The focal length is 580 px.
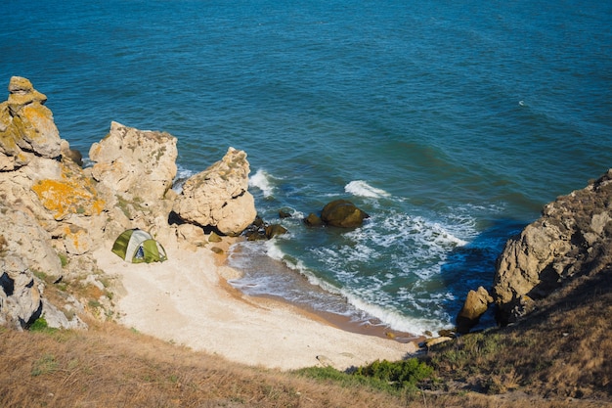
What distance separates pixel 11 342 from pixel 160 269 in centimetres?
1567

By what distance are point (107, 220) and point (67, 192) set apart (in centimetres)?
297

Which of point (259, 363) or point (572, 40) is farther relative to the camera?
point (572, 40)

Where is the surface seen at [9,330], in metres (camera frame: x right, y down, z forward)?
(-9.36, 3.98, 18.25)

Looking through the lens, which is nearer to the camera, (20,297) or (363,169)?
(20,297)

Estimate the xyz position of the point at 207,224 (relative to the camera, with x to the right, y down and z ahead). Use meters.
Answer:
(-6.46, 1.35, 38.03)

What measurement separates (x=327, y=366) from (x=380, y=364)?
2.70 m

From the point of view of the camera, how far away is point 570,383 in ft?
63.5

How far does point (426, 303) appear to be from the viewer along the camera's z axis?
107ft

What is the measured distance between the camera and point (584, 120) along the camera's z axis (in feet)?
177

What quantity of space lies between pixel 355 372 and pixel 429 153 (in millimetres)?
30717

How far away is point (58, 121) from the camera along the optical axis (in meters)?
58.9

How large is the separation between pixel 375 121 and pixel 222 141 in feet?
49.7

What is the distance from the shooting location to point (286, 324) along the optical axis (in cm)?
2941

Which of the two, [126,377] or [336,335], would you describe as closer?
[126,377]

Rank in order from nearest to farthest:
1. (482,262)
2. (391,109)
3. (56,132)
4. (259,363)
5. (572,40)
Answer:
(259,363) < (56,132) < (482,262) < (391,109) < (572,40)

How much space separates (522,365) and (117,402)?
46.1ft

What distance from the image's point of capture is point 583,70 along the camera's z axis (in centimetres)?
6438

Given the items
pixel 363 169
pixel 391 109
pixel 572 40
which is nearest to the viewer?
pixel 363 169

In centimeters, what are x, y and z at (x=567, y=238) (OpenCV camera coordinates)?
(1332, 174, 2948)

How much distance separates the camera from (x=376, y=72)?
69.0m

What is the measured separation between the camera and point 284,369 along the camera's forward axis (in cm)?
2494

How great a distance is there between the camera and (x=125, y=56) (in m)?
78.6
